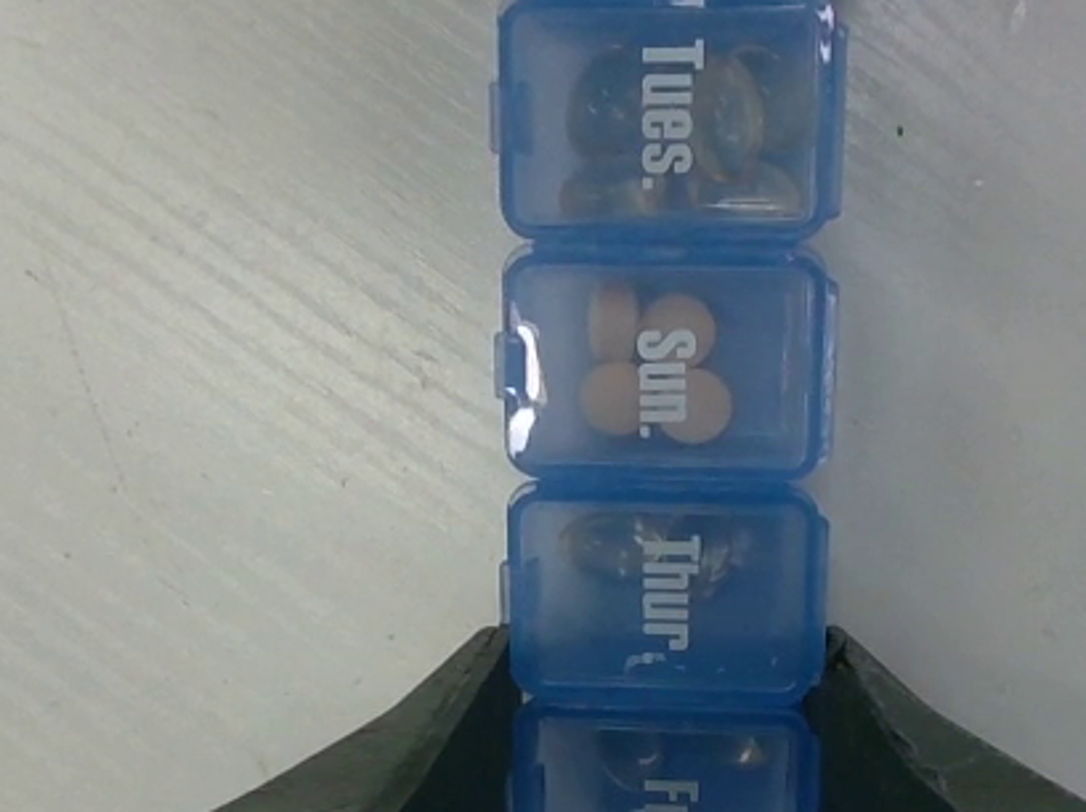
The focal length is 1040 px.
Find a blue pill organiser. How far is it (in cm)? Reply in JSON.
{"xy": [662, 115], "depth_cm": 11.8}
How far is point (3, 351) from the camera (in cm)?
14.8
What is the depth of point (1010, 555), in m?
0.146
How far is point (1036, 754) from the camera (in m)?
0.152
